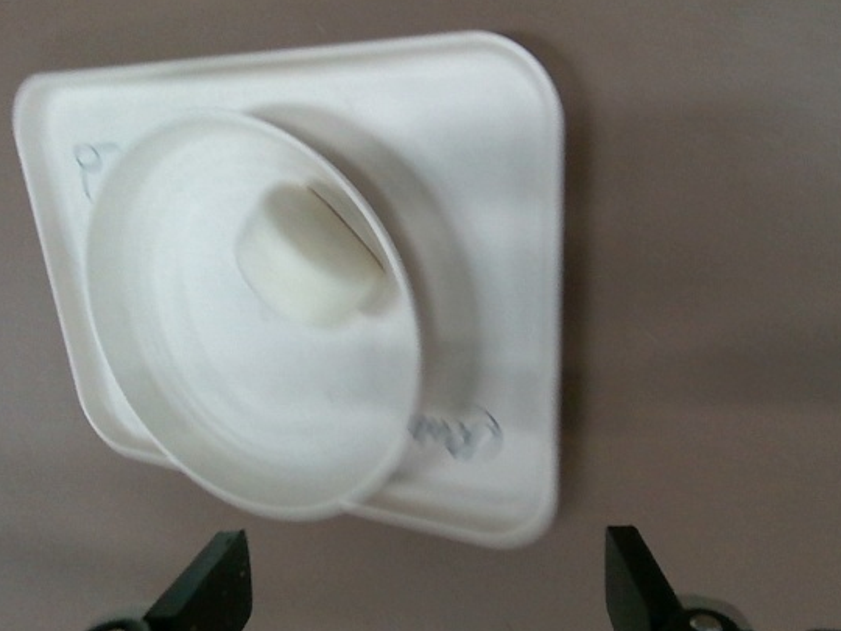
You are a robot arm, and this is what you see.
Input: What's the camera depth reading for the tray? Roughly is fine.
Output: Approx. 25 cm.
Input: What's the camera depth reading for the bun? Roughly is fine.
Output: Approx. 28 cm.
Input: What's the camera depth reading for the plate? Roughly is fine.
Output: Approx. 34 cm.
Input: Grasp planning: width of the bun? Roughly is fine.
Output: Approx. 7 cm.
